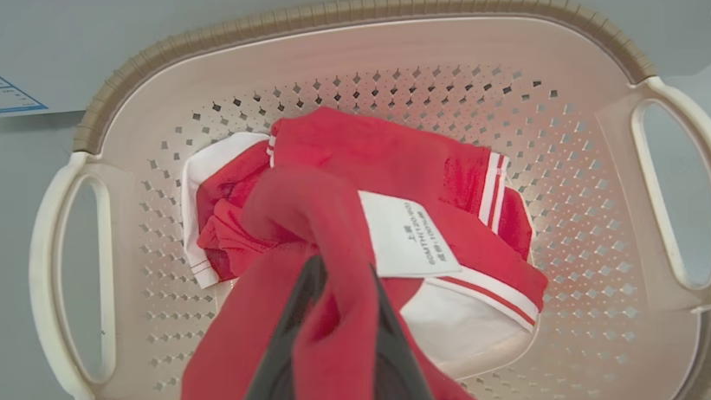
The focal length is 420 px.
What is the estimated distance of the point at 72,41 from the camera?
0.222 metres

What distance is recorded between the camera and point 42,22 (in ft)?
0.682

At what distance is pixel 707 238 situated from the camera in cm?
40.0

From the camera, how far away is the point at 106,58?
9.36 inches

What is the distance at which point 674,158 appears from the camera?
16.18 inches

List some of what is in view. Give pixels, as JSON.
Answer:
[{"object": "clothes", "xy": [398, 156]}, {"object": "basket", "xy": [355, 9]}]

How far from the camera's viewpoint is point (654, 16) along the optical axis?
27.1 cm
